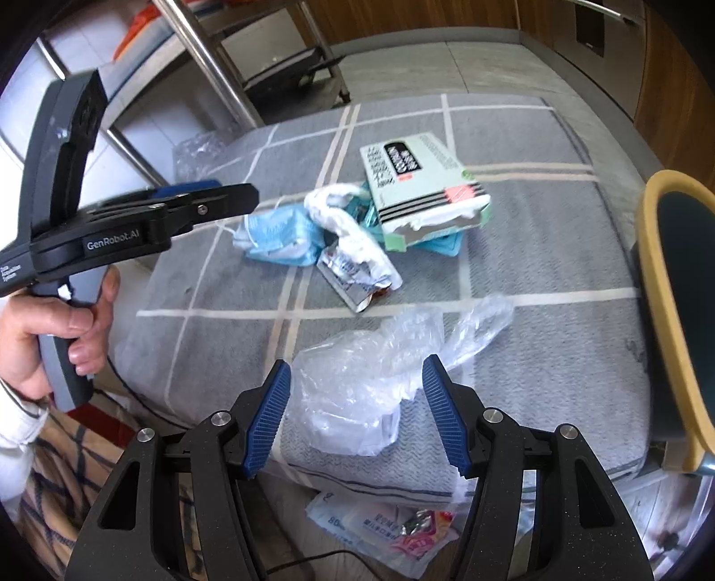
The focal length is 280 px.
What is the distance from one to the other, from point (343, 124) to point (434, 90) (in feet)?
2.169

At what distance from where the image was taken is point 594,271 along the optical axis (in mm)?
136

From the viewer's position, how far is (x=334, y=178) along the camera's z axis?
0.253 m

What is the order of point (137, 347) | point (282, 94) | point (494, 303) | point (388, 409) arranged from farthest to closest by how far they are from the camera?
point (282, 94) > point (137, 347) > point (494, 303) > point (388, 409)

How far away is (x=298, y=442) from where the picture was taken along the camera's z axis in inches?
6.01

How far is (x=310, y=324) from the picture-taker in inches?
7.41

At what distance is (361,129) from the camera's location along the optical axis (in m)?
0.281

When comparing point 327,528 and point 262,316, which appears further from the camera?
point 327,528

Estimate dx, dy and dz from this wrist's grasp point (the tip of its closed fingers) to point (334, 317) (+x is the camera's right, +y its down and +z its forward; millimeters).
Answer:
(-17, -22, 55)

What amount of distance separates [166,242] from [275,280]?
0.413 feet

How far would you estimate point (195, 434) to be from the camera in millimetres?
63

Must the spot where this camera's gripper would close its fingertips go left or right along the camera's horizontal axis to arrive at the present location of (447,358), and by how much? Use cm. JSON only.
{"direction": "right", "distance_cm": 5.0}

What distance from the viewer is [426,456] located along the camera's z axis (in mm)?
128

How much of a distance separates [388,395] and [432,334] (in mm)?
42

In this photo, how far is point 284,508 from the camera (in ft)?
1.003

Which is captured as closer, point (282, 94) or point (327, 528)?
point (327, 528)

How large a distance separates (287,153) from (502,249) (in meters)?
0.272

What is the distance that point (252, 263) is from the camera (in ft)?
0.770

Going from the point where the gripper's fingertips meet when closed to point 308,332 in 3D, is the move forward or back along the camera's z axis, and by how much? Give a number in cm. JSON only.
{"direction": "forward", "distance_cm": 5.6}

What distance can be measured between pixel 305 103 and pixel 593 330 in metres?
0.826

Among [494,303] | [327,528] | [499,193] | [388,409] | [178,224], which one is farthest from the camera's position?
[327,528]

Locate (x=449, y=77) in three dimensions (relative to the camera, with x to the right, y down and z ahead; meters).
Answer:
(0.328, -0.784, 0.719)

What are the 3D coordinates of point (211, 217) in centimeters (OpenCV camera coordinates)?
(-7.7, -4.1, 12.6)

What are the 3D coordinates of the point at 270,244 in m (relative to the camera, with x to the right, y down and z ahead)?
(-0.068, -0.040, 0.204)

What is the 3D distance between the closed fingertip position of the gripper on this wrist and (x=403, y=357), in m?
0.023

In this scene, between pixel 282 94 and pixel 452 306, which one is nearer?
pixel 452 306
